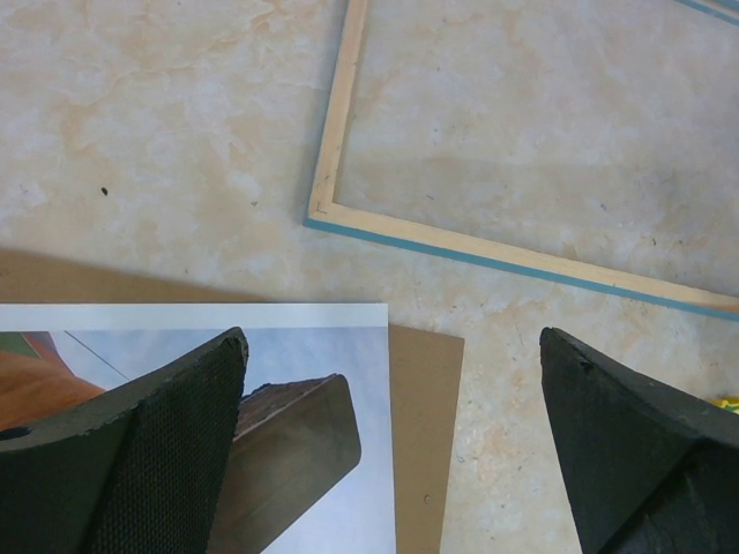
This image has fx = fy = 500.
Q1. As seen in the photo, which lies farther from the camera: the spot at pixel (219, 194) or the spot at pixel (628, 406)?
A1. spot at pixel (219, 194)

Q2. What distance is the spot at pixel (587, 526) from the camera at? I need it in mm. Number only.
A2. 110

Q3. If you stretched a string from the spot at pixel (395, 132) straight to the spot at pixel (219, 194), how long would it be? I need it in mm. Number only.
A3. 139

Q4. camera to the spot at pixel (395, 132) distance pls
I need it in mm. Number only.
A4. 382

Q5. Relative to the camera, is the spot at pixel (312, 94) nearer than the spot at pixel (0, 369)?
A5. No.

